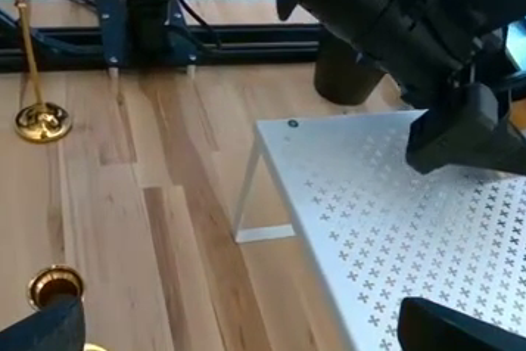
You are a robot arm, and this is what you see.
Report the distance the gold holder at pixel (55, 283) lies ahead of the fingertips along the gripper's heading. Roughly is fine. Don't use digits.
One hundred fifty-five millimetres

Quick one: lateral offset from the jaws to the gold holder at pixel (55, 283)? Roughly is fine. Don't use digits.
One hundred millimetres to the left

